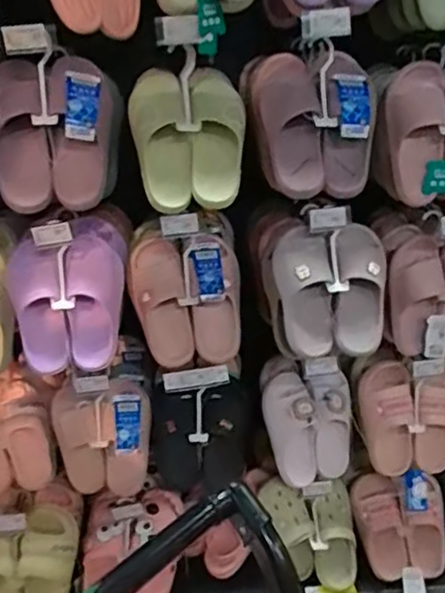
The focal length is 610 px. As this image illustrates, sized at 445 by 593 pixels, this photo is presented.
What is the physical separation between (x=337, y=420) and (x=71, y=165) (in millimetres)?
806

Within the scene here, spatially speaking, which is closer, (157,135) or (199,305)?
(157,135)

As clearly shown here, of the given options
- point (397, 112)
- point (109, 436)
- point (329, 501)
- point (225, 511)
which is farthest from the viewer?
point (329, 501)

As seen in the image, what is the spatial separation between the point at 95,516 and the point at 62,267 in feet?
2.378

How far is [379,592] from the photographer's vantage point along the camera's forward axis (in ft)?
5.075

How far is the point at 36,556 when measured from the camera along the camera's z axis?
4.796 ft

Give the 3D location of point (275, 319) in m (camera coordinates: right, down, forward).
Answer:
(0.111, 0.049, 1.280)

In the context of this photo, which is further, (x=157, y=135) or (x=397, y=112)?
(x=397, y=112)

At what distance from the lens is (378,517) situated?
1.540m

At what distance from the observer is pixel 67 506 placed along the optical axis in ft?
5.142

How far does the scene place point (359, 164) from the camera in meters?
1.129

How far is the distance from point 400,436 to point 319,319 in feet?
1.376

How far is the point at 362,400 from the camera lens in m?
1.474

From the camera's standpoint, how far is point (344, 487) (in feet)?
5.176

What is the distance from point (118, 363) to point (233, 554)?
56.6 cm

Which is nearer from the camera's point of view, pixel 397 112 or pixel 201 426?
pixel 397 112

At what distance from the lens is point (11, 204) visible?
116.9cm

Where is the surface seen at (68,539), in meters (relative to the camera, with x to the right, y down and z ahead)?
(-0.365, 0.578, 1.477)

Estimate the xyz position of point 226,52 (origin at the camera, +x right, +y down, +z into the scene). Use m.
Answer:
(0.010, -0.566, 1.418)

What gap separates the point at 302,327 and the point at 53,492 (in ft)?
2.606

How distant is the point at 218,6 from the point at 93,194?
389 mm

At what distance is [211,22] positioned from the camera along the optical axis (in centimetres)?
104.8

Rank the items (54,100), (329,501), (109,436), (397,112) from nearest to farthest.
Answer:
(54,100) → (397,112) → (109,436) → (329,501)
